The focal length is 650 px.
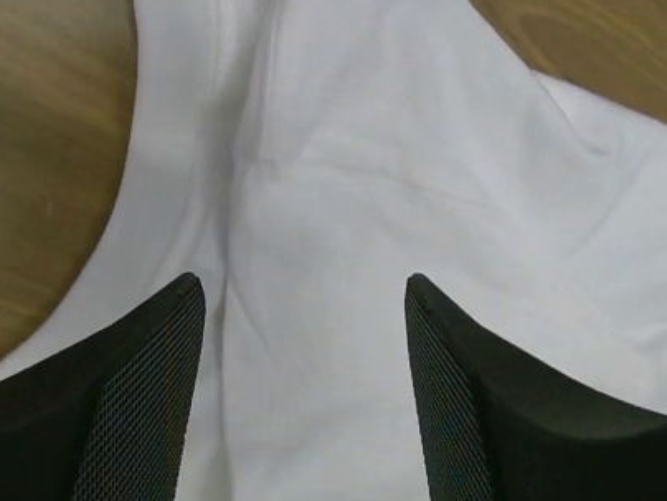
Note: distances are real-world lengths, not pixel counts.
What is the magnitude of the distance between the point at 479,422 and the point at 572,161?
0.201 metres

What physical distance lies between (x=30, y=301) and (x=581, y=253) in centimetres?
21.3

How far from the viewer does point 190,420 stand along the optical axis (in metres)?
0.233

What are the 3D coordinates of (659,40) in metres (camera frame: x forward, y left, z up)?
(0.265, -0.137, 0.088)

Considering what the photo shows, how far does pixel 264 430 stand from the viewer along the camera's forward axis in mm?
244

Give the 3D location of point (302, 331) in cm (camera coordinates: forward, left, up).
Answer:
(23.9, 1.1, -2.9)

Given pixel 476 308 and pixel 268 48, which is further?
pixel 476 308

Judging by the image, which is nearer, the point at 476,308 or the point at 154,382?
the point at 154,382

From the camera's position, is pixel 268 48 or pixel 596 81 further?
pixel 596 81

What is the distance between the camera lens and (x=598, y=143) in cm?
26.3

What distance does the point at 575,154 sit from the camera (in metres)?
0.259

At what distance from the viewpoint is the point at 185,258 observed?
21.6 cm

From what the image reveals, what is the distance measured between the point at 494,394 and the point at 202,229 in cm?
14.9

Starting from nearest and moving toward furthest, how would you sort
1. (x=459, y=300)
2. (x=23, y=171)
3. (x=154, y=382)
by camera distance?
(x=154, y=382)
(x=23, y=171)
(x=459, y=300)

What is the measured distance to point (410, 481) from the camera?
27.5cm

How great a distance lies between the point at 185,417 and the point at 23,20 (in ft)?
0.417

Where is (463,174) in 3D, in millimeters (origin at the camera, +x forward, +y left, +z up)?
(245, -49, 29)

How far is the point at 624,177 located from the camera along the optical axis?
27.1cm

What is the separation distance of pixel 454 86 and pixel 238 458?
0.520 feet

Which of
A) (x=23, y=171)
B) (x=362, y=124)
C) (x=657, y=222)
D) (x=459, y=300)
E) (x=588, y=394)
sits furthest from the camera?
(x=657, y=222)

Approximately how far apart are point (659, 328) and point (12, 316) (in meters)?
0.271

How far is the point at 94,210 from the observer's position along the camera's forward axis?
0.204 m

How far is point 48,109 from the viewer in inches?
7.56
